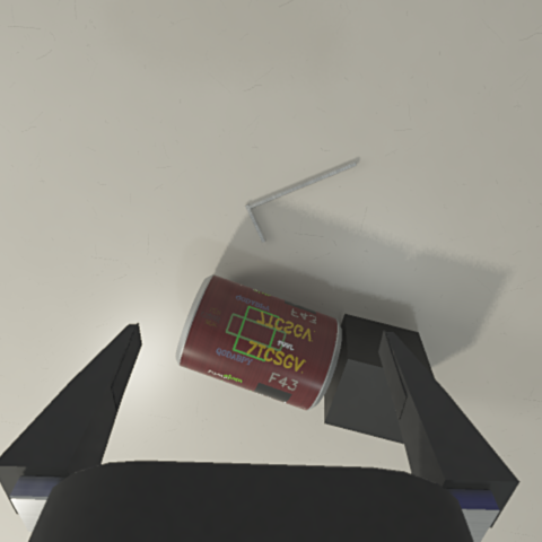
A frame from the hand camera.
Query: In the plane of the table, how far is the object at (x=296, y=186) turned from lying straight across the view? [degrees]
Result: Around 24 degrees.
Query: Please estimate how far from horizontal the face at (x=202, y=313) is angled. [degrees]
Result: Around 43 degrees.
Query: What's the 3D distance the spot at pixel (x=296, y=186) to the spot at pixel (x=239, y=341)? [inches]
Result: Around 4.7 in.
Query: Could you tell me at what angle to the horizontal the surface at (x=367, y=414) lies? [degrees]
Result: Around 0 degrees.
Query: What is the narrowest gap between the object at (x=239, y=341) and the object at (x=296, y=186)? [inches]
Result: Around 1.4 in.
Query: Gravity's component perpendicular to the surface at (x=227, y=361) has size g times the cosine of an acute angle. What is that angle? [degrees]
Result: Around 1 degree.
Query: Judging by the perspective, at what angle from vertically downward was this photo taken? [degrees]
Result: Around 26 degrees.
